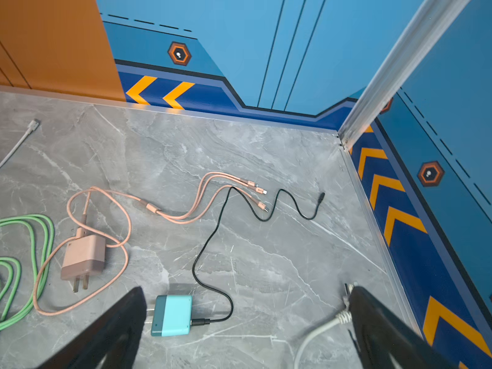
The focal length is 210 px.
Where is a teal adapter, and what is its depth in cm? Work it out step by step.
Location: (172, 308)
Edge pixels: (154, 315), (191, 316)
Span in the image = √((191 − 154)² + (316 − 315)²) = 37 px
Actual span ≈ 4.4 cm
Depth = focal length × actual span ÷ span in the image = 210 × 4.4 ÷ 37 = 25.0 cm
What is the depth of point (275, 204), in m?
0.393
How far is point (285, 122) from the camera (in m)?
0.574
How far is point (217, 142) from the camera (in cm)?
46.2
